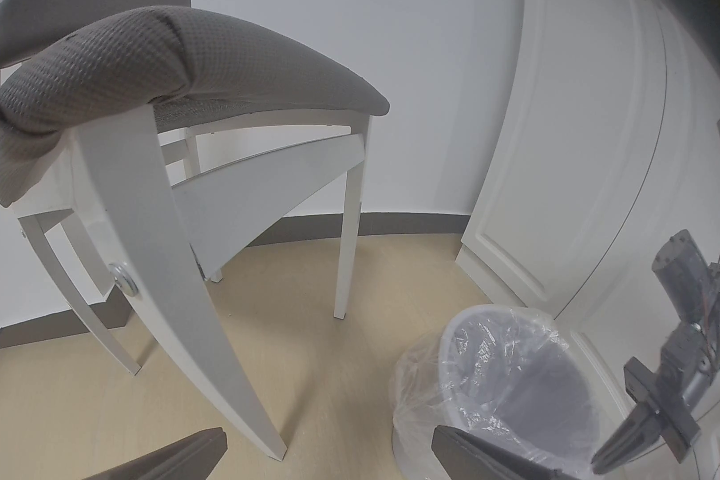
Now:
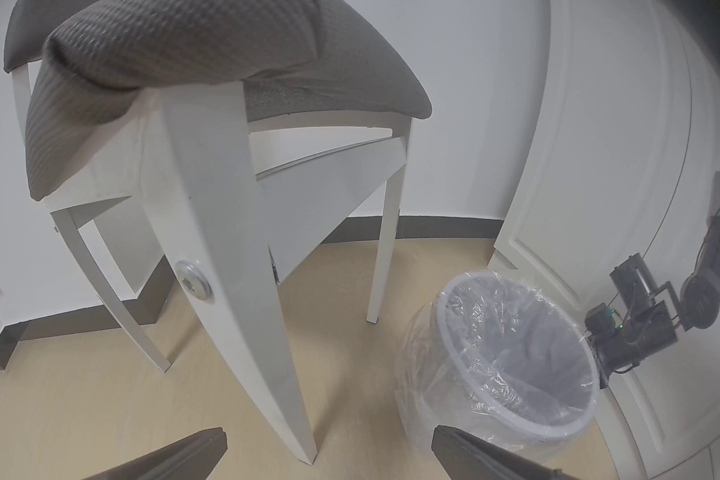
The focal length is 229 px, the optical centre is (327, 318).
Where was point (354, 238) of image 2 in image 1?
[321, 235]
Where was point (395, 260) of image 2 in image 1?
[360, 256]
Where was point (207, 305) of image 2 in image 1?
[139, 302]
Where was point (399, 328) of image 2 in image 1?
[366, 323]
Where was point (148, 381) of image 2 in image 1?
[119, 385]
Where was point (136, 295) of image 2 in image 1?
[104, 298]
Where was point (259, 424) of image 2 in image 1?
[228, 423]
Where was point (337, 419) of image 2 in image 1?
[305, 415]
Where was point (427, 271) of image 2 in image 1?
[395, 266]
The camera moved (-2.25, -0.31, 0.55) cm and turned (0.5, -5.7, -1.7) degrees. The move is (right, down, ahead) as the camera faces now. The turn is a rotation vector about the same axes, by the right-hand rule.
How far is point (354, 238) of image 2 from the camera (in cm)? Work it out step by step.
Match in image 1: (321, 235)
Lens distortion: small
Corrected for the turn = (321, 235) rotated by (-0.5, 5.7, 1.7) degrees = (346, 237)
Parallax in x = 346 - 354 = -8 px, too small to triangulate
Estimated depth: about 79.0 cm
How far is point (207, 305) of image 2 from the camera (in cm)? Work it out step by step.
Match in image 1: (139, 302)
Lens distortion: too large to triangulate
Estimated depth: about 7.3 cm
